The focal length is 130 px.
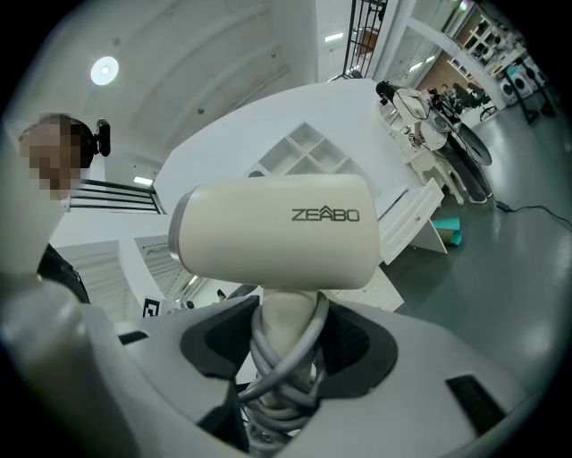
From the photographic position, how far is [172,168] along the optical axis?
181.9 cm

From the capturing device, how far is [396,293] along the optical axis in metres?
0.84

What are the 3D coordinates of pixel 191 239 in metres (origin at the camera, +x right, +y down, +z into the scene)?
(-0.064, 0.007, 0.079)

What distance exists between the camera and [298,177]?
0.280 ft

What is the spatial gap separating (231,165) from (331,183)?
1.92 meters

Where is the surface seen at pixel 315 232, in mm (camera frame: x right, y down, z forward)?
(16, 2, 73)

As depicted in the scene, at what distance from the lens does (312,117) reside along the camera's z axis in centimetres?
143.8

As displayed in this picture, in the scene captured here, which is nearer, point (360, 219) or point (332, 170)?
point (360, 219)

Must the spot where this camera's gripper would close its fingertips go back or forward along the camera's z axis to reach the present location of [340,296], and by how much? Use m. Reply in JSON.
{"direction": "forward", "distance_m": 0.793}

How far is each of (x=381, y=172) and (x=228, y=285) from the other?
97.15 inches

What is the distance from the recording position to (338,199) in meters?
0.07

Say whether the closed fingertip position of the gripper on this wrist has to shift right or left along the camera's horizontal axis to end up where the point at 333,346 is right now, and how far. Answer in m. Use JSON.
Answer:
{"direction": "right", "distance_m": 0.040}

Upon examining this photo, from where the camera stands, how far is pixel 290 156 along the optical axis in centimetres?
151.4

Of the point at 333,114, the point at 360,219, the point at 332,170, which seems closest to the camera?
the point at 360,219

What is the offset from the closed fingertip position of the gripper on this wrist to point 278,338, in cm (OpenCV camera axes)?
(0.1, 2.5, -2.6)

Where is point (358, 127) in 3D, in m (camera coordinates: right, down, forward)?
(0.909, -1.294, 1.358)

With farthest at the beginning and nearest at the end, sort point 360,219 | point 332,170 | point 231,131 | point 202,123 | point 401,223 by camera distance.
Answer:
point 202,123 > point 231,131 > point 332,170 > point 401,223 > point 360,219

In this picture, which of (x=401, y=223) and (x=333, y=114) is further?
(x=333, y=114)

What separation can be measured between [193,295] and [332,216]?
5292 mm

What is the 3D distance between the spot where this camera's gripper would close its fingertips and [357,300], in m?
1.06

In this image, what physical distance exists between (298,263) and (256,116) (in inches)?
87.84

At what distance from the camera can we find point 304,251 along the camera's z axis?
0.07 metres

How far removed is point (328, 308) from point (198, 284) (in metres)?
4.80

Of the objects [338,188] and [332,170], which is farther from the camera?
[332,170]

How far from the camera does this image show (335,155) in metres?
1.33

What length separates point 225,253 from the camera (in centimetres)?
7.9

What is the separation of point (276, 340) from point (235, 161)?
6.405 ft
